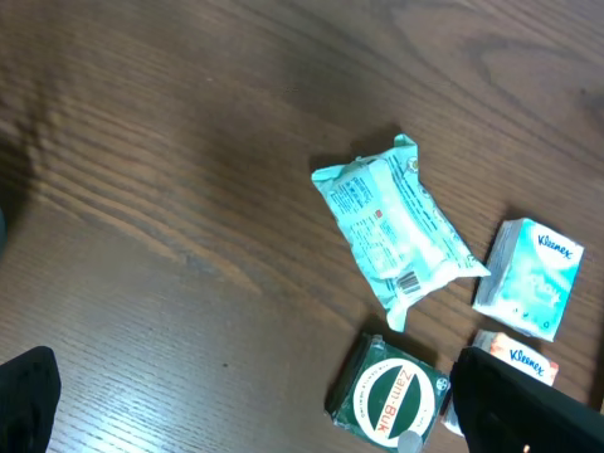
Query: Suppose the Kleenex pack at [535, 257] stays put and the pale green wipes packet at [413, 256] gets nudged toward it. Seen from the camera, does the pale green wipes packet at [413, 256] slide left or right?
Result: right
Query: The pale green wipes packet at [413, 256] is not as close as the Kleenex pack to which side edge of the photo, left or right?
Result: right
Query: Should the gripper head left in the camera's view if it wants to get sideways closer to the printed barcode?
Result: no
